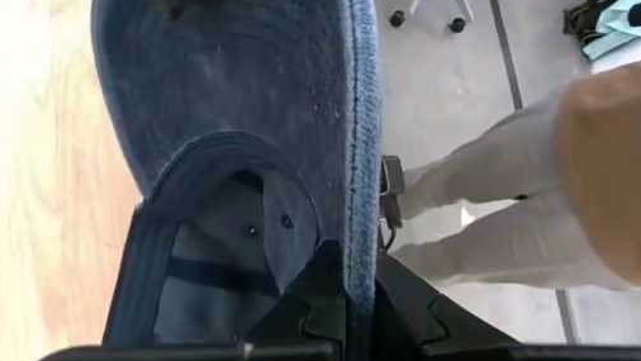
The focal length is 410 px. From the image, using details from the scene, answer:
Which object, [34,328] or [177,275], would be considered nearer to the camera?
[177,275]

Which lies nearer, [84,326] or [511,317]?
[84,326]

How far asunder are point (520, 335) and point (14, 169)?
1999mm

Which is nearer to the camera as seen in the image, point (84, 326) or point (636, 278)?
point (84, 326)

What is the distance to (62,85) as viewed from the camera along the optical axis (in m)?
0.381

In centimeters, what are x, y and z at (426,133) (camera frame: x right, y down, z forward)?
(46.4, -20.7, 182.5)

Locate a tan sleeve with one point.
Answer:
(634, 169)

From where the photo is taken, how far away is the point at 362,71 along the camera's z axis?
8.3cm

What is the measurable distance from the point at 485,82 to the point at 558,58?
77.1 centimetres

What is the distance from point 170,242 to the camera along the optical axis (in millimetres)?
182

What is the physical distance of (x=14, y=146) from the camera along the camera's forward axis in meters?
0.350

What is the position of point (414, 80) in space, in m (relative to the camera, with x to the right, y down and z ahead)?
(0.425, -0.453, 1.873)

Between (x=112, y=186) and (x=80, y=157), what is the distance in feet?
0.127

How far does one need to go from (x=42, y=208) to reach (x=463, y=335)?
0.391 m

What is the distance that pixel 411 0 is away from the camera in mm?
1944

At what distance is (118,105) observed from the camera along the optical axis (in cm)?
16.9

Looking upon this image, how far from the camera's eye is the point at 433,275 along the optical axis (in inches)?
46.72

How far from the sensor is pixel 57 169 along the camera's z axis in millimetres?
362
